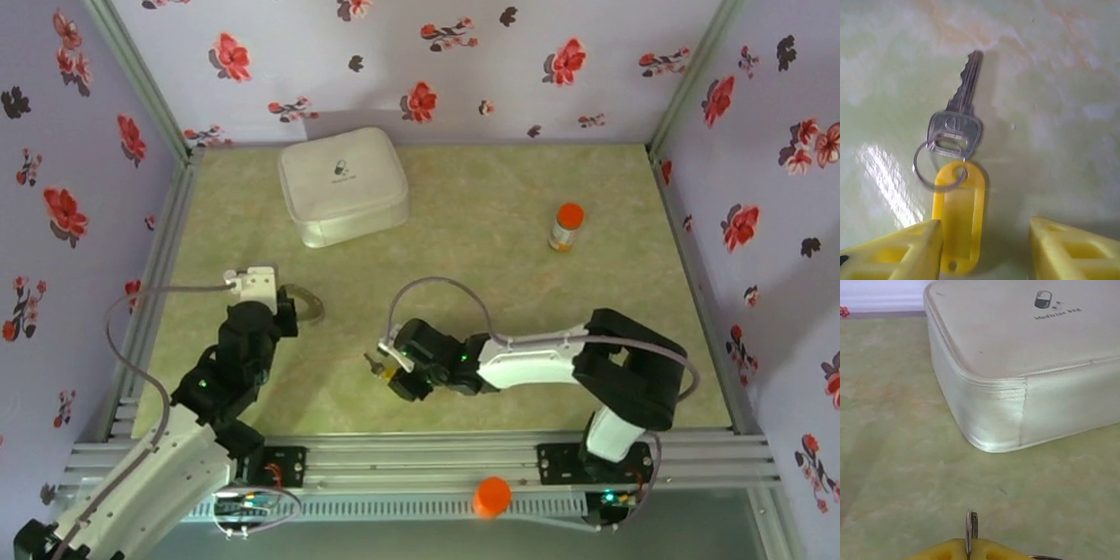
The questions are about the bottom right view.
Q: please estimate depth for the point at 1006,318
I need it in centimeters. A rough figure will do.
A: 36 centimeters or so.
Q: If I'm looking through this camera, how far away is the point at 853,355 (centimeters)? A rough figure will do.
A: Approximately 49 centimeters.
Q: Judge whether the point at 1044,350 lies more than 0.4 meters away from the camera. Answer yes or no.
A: no
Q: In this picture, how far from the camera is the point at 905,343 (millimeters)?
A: Close to 510 millimeters.
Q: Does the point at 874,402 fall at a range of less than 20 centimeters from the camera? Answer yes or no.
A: no
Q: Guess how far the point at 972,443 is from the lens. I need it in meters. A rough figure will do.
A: About 0.36 meters from the camera.
